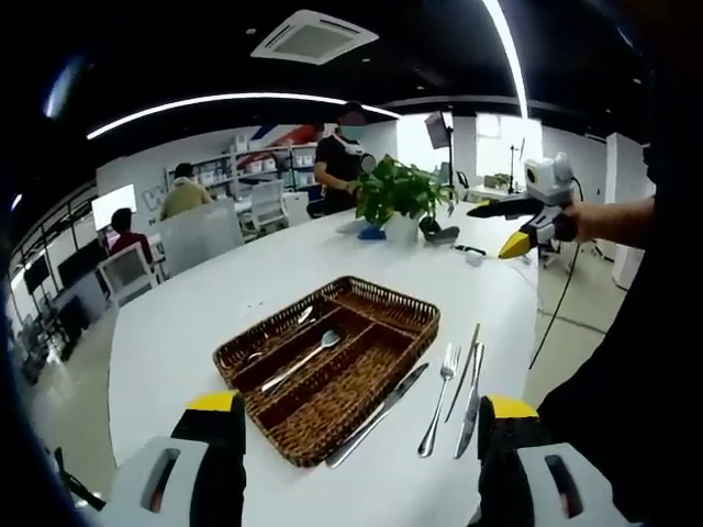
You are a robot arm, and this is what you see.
<question>camera to the fork near 428,441 distance pls</question>
<answer>Roughly 24.6 cm from the viewpoint.</answer>
<question>Distance from camera to the spot at pixel 392,387: does it exceed 20 cm?</question>
<answer>yes</answer>
<question>Going by depth from the camera, is the knife near 380,415 the nearer one relative to the white table near 187,318?</question>
<answer>yes</answer>
<question>camera to the spot at pixel 349,389 distance pls</question>
<answer>It's roughly 32.7 cm from the lens.</answer>
<question>Is the spot at pixel 430,310 located more distant from the camera compared to the potted plant near 401,192?</question>
<answer>no</answer>
<question>i need the depth for the spot at pixel 481,138</question>
<answer>That's 404.2 cm.</answer>
<question>What's the camera depth reading for the spot at pixel 316,312?</question>
<answer>Roughly 48.9 cm from the viewpoint.</answer>
<question>I'm wondering how far the knife near 380,415 is from the potted plant near 401,192.</question>
<answer>Looks like 66.1 cm.</answer>
